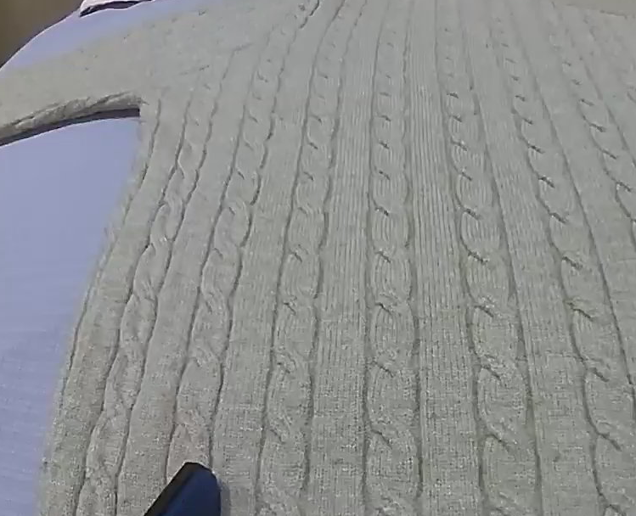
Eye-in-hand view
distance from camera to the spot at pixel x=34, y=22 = 0.632 m.
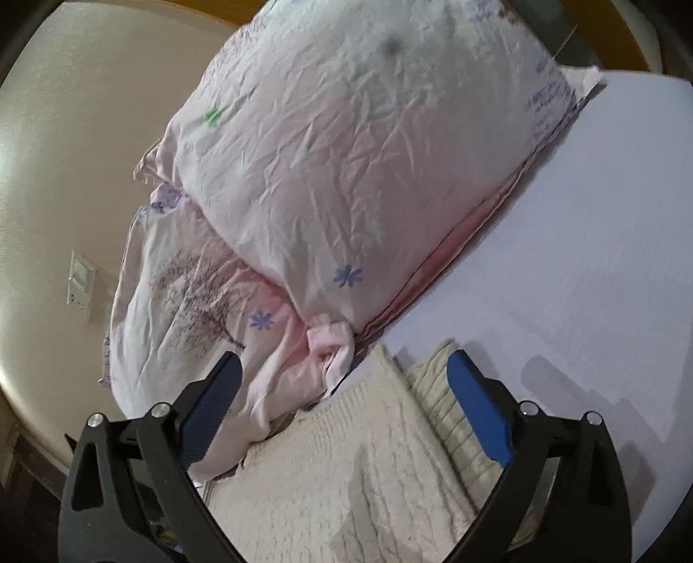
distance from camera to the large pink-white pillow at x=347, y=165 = 0.205 m.
